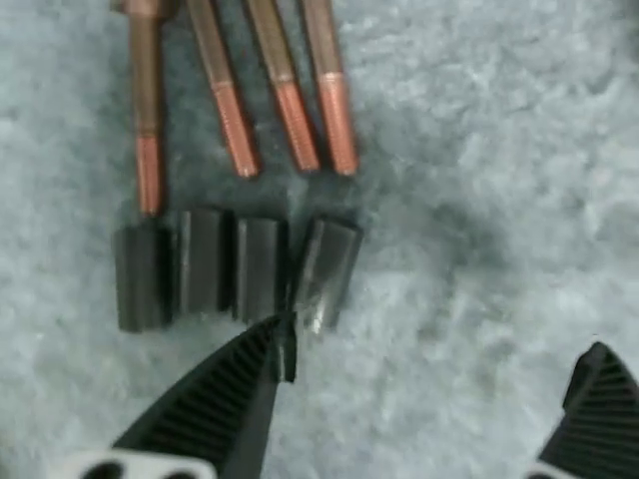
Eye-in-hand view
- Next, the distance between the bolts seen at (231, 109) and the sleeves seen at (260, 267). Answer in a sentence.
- A string stretched from the bolts seen at (231, 109) to the sleeves seen at (260, 267) would measure 5.2 centimeters.
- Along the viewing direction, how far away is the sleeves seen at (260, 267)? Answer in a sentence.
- Measured from the camera, the sleeves seen at (260, 267) are 14.5 centimeters away.
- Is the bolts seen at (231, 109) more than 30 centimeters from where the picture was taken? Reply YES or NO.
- NO
